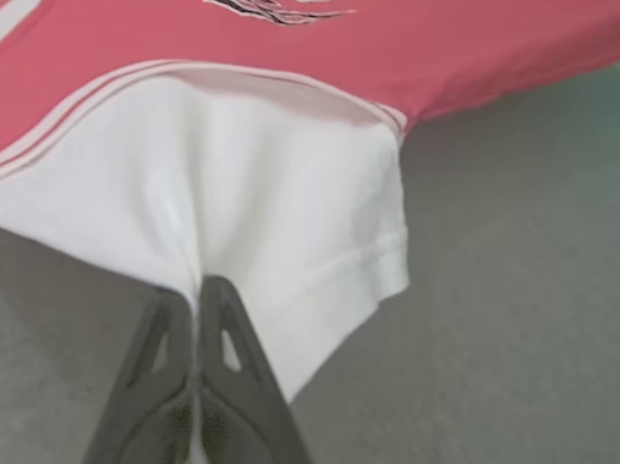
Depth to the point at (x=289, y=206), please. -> 6.2 inches.
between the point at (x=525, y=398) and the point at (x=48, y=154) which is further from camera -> The point at (x=525, y=398).
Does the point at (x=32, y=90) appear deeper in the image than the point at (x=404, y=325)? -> No.
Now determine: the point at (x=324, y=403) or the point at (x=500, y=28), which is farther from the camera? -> The point at (x=500, y=28).
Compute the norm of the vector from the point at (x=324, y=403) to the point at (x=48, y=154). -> 4.9 inches.
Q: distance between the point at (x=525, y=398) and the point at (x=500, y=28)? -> 6.8 inches.
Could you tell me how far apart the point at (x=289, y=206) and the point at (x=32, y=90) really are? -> 4.2 inches.
